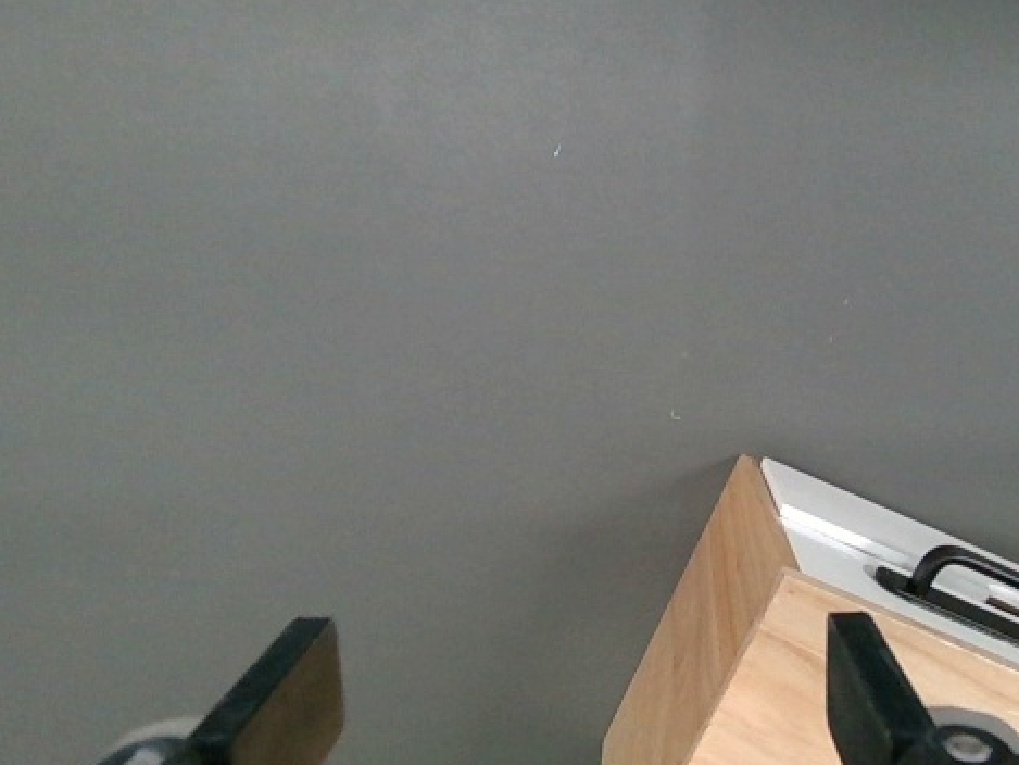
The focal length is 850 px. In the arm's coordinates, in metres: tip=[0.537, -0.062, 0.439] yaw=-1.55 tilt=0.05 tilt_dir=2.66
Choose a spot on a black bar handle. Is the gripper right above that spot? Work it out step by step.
Black bar handle: at (939, 559)
Where the gripper would land: (641, 355)
Offset right in the image ≈ 0.168 m
Offset up in the image ≈ -0.099 m
Image right, in the arm's axes = (cos(yaw), sin(yaw)) = (cos(-1.55), sin(-1.55)) = (0.021, -1.000)
Image up, in the arm's axes = (-sin(yaw), cos(yaw)) = (1.000, 0.021)
Move = offset right × image right + offset up × image up = 0.168 × (0.021, -1.000) + (-0.099) × (1.000, 0.021) = (-0.095, -0.170) m
New position = tip + move = (0.537, -0.062) + (-0.095, -0.170) = (0.442, -0.232) m
Length of the move = √((-0.095)² + (-0.170)²) = 0.195 m
Lined up (within 0.02 m)? 0.195 ≥ 0.02, so no
